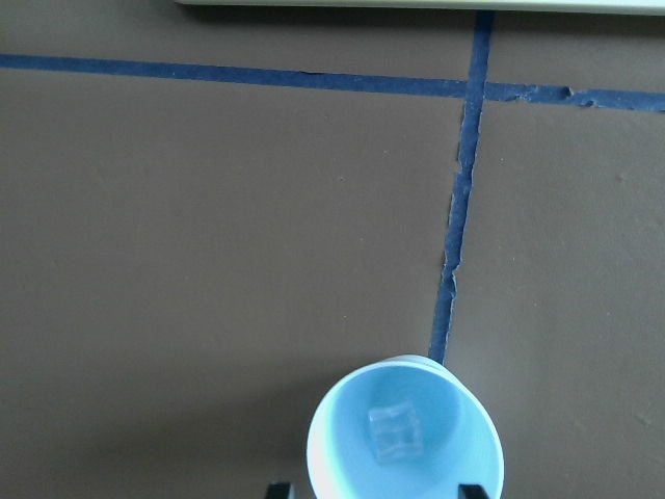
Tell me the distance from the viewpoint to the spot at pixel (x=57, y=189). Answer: about 32.5 centimetres
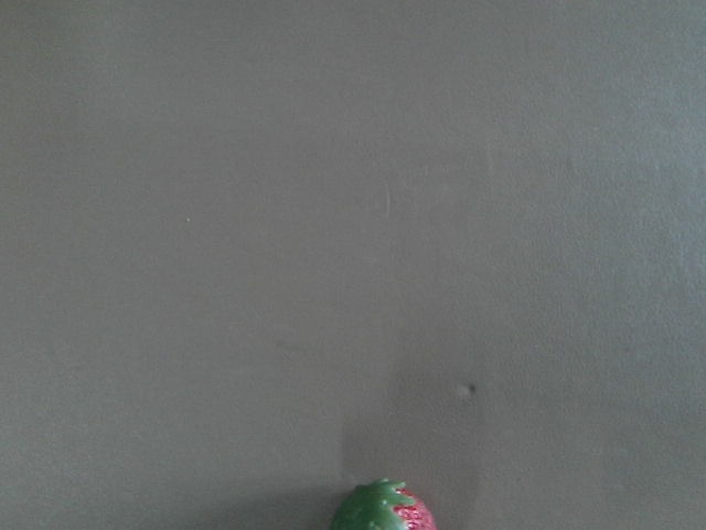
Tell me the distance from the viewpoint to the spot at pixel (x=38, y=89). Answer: about 18.1 centimetres
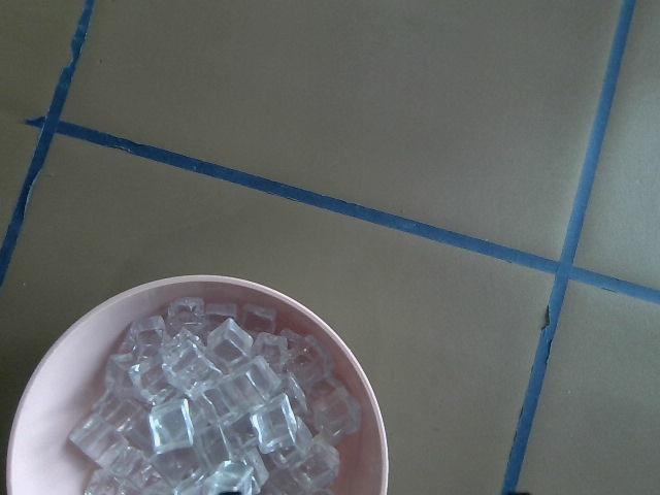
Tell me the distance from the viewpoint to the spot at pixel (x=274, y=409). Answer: about 28.4 centimetres
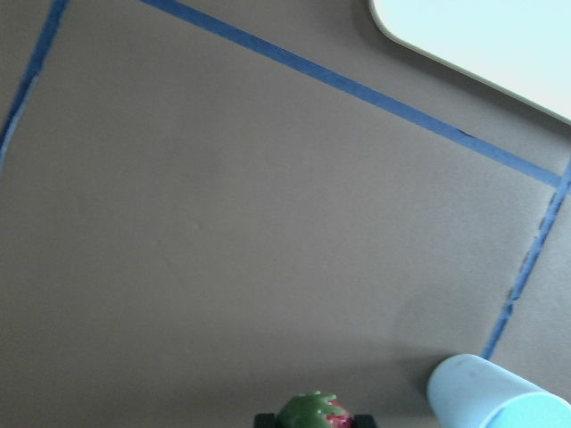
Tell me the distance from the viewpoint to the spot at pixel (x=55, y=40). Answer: about 27.3 centimetres
